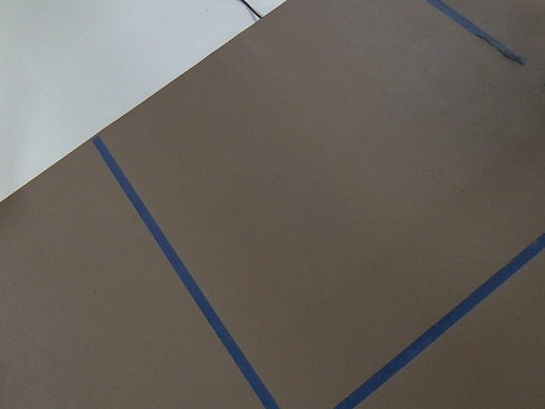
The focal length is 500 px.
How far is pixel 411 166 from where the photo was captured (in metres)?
0.486

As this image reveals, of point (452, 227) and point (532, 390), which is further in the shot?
point (452, 227)

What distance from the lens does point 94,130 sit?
0.735 m

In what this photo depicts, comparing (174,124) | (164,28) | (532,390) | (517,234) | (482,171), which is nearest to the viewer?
(532,390)

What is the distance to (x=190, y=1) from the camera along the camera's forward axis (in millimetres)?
800

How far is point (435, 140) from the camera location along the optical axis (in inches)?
19.37

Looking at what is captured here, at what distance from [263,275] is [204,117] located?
0.200 meters

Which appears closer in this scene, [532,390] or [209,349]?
[532,390]

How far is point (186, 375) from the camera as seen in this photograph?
1.477ft

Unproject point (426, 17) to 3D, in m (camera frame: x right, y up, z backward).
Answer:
(0.173, 0.209, -0.556)

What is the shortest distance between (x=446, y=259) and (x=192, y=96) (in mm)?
331

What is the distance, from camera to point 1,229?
558 millimetres

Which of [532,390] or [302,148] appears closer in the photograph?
[532,390]

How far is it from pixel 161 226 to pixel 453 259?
0.940 ft

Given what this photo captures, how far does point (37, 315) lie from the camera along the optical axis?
1.661ft

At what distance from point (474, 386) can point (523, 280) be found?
0.100m

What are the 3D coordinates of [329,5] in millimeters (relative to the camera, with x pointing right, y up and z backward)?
(68, 235, -592)

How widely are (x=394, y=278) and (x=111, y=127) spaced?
36.0 cm

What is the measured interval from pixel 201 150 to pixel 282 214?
12.1 centimetres

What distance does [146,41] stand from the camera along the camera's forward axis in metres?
0.784

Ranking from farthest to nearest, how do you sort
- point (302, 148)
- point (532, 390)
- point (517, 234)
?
point (302, 148) → point (517, 234) → point (532, 390)

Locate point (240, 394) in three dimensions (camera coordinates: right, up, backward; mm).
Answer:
(-28, -164, -433)

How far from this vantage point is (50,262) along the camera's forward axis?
1.732 ft
